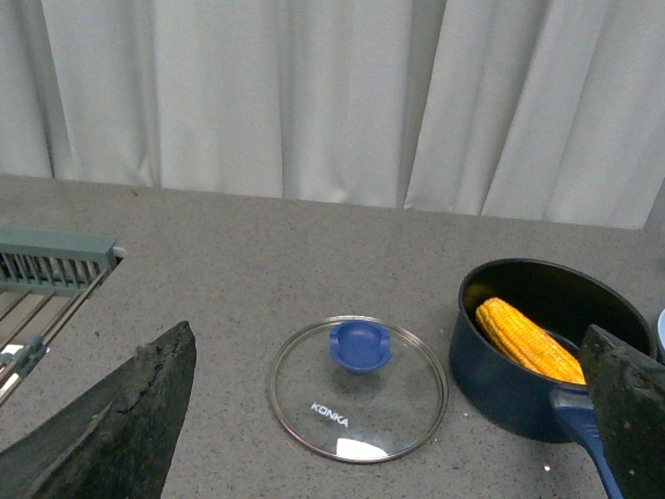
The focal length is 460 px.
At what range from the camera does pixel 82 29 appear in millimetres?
638

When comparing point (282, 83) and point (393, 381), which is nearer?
point (393, 381)

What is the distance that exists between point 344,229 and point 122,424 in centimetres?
61.6

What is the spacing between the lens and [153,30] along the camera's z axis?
64.2 cm

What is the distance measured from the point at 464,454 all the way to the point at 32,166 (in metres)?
0.789

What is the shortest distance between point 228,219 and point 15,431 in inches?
14.96

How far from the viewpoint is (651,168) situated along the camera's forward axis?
677 mm

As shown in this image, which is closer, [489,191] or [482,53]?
[482,53]

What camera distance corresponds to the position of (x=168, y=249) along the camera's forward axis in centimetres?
62.3

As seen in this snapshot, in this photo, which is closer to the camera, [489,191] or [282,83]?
[282,83]

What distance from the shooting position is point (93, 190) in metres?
0.751

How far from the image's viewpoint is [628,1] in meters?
0.567

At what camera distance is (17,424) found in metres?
0.394

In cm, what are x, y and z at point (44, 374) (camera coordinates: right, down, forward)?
(-27.4, 11.9, 43.9)

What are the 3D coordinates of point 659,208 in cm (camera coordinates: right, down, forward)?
(52.7, -6.5, 72.7)

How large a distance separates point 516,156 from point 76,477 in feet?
2.299

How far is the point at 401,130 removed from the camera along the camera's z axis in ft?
2.218
